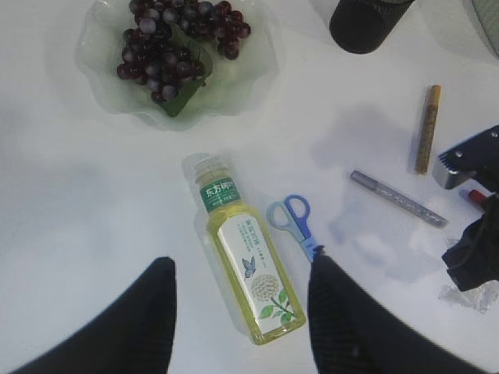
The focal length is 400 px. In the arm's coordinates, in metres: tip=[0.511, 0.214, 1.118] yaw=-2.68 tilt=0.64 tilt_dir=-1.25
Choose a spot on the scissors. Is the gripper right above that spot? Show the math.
Scissors: pixel (296, 224)
Where the gripper would land: (203, 288)
Offset right in the picture ≈ 0.109 m
Offset up in the picture ≈ 0.075 m
Picture right, in the arm's axes = (cos(yaw), sin(yaw)) = (cos(-2.68), sin(-2.68)) = (-0.895, -0.445)
Picture up, in the arm's axes = (-sin(yaw), cos(yaw)) = (0.445, -0.895)
Move = offset right × picture right + offset up × picture up = 0.109 × (-0.895, -0.445) + 0.075 × (0.445, -0.895) = (-0.064, -0.116) m
New position = tip + move = (0.511, 0.214) + (-0.064, -0.116) = (0.447, 0.098) m
Length of the move = √((-0.064)² + (-0.116)²) = 0.132 m
Lined up (within 0.02 m)? 0.132 ≥ 0.02, so no
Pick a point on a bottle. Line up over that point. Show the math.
Bottle: pixel (236, 228)
Where the gripper would land: (203, 288)
Offset right in the picture ≈ 0.030 m
Offset up in the picture ≈ 0.060 m
Picture right, in the arm's axes = (cos(yaw), sin(yaw)) = (cos(-2.68), sin(-2.68)) = (-0.895, -0.445)
Picture up, in the arm's axes = (-sin(yaw), cos(yaw)) = (0.445, -0.895)
Move = offset right × picture right + offset up × picture up = 0.030 × (-0.895, -0.445) + 0.060 × (0.445, -0.895) = (0.000, -0.067) m
New position = tip + move = (0.511, 0.214) + (0.000, -0.067) = (0.511, 0.147) m
Length of the move = √(0.000² + (-0.067)²) = 0.067 m
Lined up before moving (within 0.02 m)? 0.067 ≥ 0.02, so no
